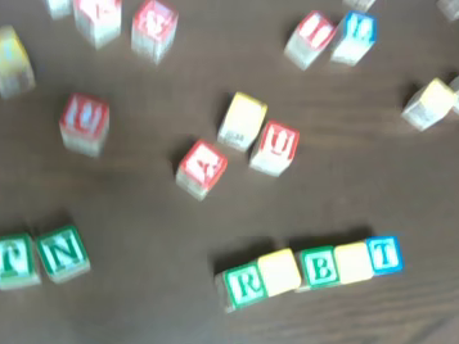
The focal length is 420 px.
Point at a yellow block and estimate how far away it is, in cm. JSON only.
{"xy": [277, 265], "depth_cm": 33.0}
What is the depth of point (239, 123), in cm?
35.3
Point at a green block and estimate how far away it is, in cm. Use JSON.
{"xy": [62, 252], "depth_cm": 29.7}
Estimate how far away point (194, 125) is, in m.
0.377
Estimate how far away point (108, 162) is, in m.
0.352
